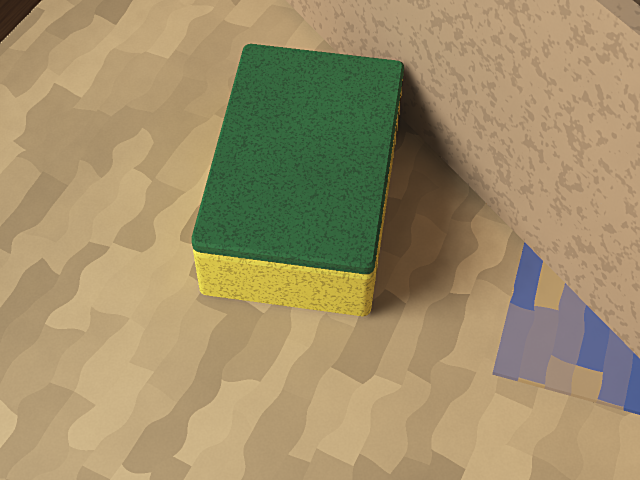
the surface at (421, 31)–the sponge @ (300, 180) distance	72 mm
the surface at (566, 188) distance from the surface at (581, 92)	43 mm
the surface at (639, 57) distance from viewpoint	292 mm
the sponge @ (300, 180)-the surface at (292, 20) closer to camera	the sponge @ (300, 180)
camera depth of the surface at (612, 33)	296 mm
